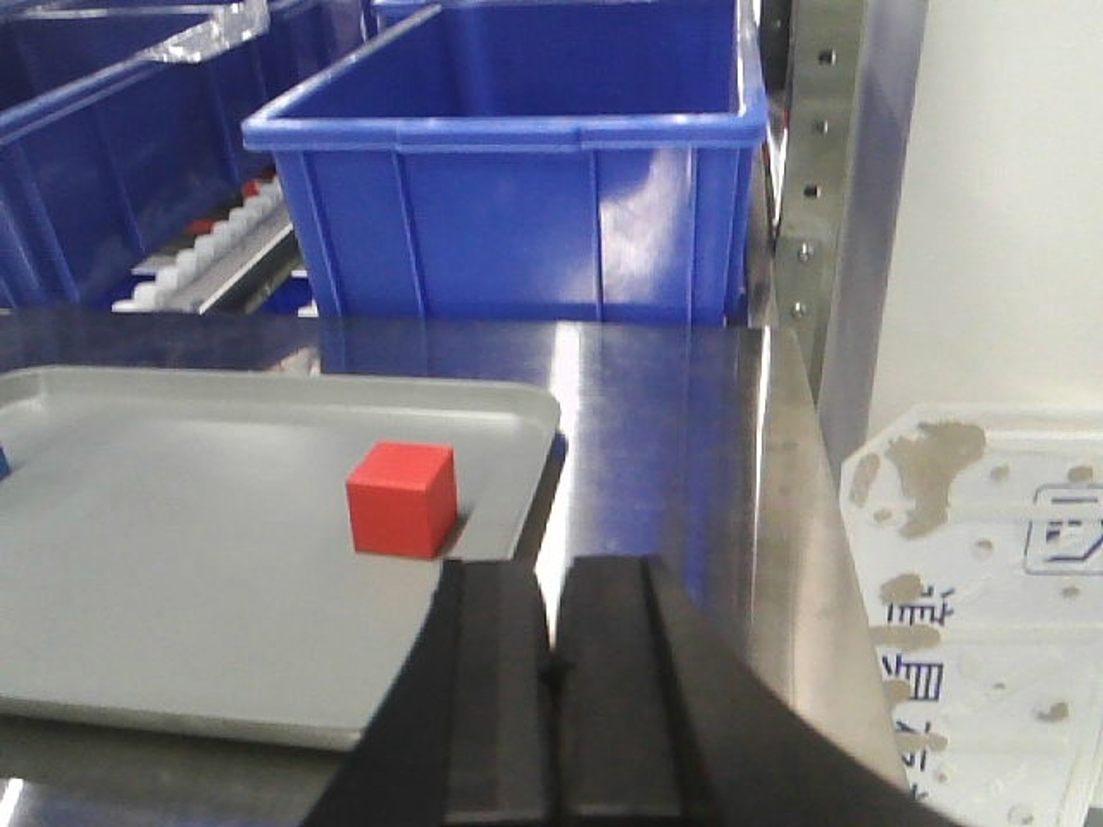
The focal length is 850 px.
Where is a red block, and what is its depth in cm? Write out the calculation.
Pixel: (400, 490)
Opposite edges: (401, 443), (401, 553)
Span in the image = 553 - 443 = 110 px
True span ≈ 4.6 cm
Depth = focal length * true span / span in the image = 850 * 4.6 / 110 = 35.5 cm
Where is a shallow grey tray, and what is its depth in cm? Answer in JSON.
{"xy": [190, 590], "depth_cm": 34.5}
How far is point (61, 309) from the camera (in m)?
0.655
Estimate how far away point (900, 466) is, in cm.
80.1
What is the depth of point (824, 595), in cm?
32.9
